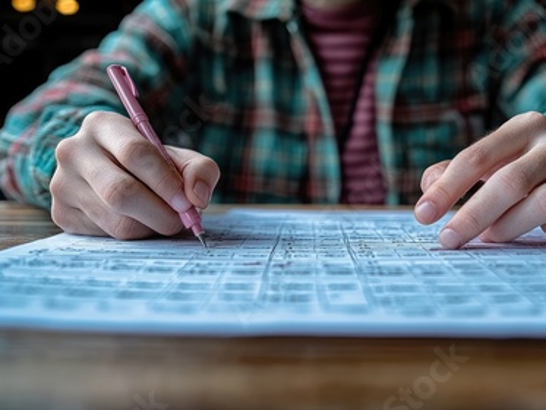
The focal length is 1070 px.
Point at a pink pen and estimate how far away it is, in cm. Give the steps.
Pixel: (150, 135)
Edges: (113, 65), (205, 246)
Size in the image = √((205 − 113)² + (246 − 65)²) = 203 px
Actual size ≈ 12.2 cm
Distance = focal length × actual size / size in the image = 1070 × 12.2 / 203 = 64.3 cm
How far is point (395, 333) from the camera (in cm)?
41.8
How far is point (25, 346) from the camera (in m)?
0.41
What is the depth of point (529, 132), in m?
0.62
